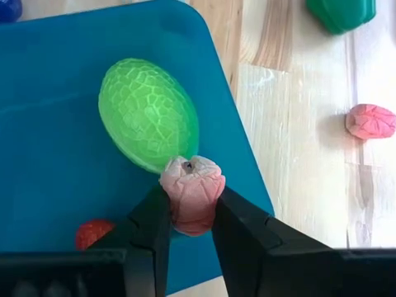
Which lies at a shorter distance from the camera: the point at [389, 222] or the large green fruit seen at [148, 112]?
The large green fruit seen at [148, 112]
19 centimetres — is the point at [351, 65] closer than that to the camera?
No
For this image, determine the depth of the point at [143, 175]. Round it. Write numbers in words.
Seventeen centimetres
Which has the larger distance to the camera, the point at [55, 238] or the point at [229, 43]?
The point at [229, 43]
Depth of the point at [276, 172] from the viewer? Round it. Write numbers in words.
Twenty centimetres
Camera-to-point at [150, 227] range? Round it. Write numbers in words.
Seven centimetres
